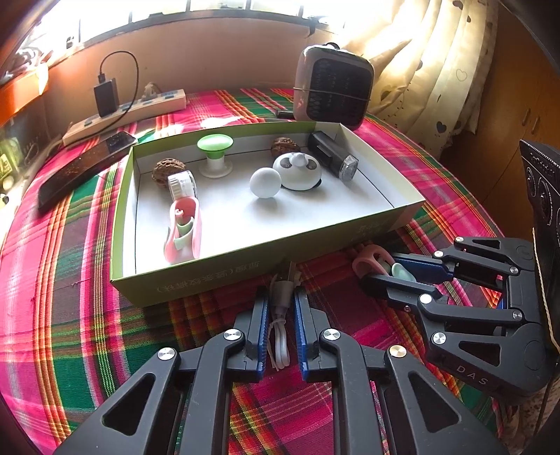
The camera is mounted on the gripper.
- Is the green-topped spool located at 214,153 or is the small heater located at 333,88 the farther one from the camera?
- The small heater
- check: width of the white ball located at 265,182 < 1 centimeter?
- No
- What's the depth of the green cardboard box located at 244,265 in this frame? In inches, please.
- 4.6 inches
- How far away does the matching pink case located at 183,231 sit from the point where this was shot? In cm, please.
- 13.3 centimeters
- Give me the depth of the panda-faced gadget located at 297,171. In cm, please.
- 18.5 centimeters
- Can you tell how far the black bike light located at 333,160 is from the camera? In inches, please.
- 8.1 inches
